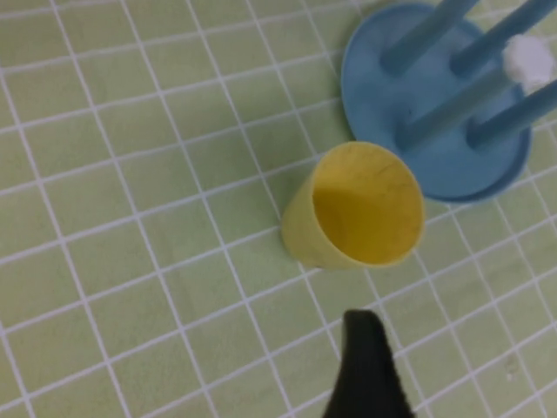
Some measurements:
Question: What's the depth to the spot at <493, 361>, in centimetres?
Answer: 42.5

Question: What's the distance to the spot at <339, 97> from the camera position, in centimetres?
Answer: 44.3

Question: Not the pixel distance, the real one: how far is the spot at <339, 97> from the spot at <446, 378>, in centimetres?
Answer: 23.8

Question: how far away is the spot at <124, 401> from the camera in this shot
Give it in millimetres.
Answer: 332

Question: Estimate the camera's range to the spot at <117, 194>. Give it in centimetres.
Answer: 36.4

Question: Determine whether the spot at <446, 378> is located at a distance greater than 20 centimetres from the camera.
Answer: yes

